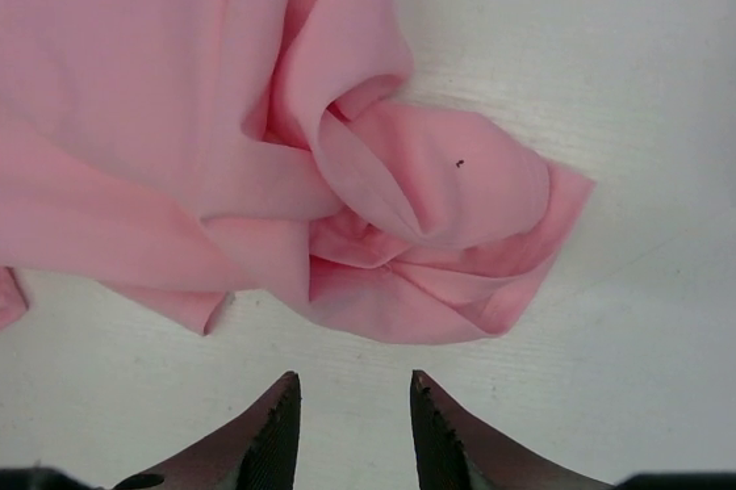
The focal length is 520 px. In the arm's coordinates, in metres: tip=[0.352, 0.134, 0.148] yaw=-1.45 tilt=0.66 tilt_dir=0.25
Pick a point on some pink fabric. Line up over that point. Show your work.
Pink fabric: at (183, 146)
Where the gripper would land: (379, 302)
Offset right in the picture ≈ -0.107 m
Offset up in the picture ≈ 0.074 m
Picture right, in the arm's axes = (cos(yaw), sin(yaw)) = (cos(-1.45), sin(-1.45)) = (0.121, -0.993)
Picture up, in the arm's axes = (-sin(yaw), cos(yaw)) = (0.993, 0.121)
Move = offset right · picture right + offset up · picture up = -0.107 · (0.121, -0.993) + 0.074 · (0.993, 0.121) = (0.061, 0.115) m
Target = tip + move = (0.352, 0.134) + (0.061, 0.115) = (0.413, 0.249) m
Distance to move = √(0.061² + 0.115²) = 0.130 m
Lined up already (within 0.02 m)? 0.130 ≥ 0.02, so no
